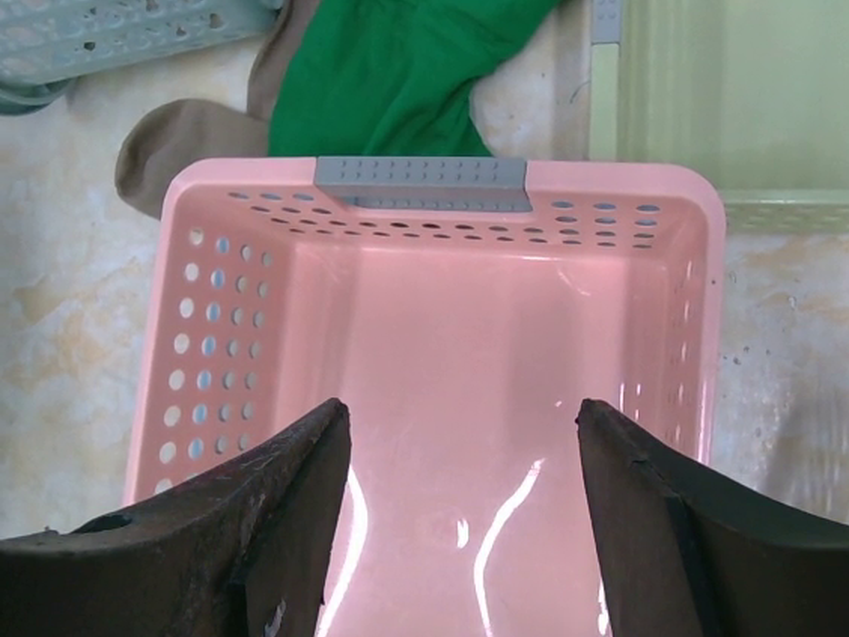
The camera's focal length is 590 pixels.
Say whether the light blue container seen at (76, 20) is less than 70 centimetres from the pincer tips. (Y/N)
Y
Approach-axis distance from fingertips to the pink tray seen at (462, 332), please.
around 10.4 centimetres
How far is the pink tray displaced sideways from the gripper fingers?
left: 0.5 centimetres
